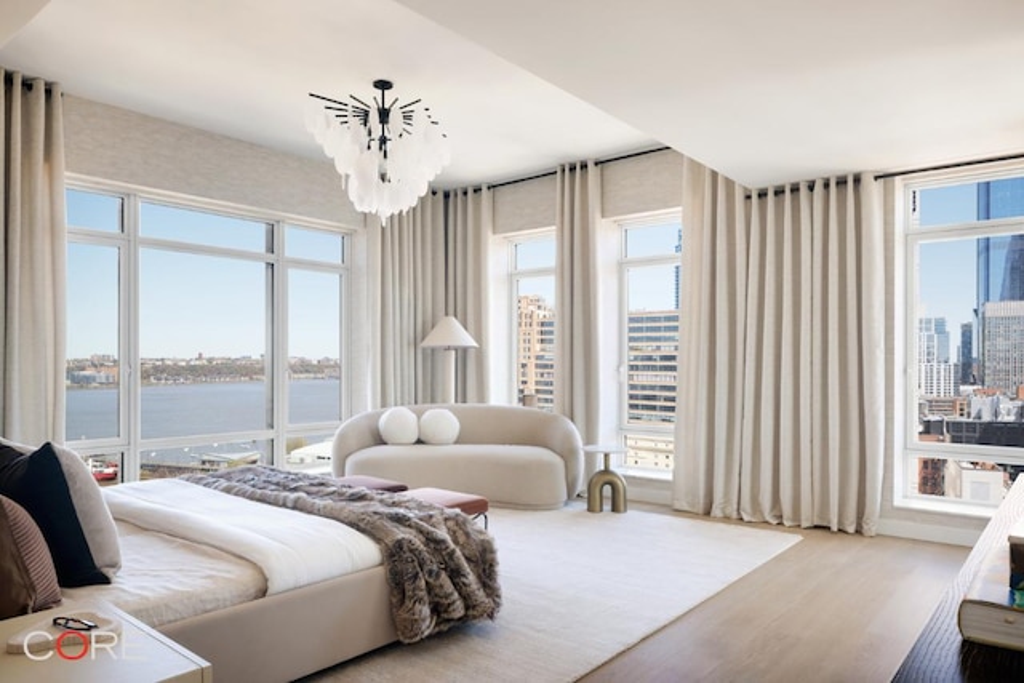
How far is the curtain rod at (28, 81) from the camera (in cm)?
428.1
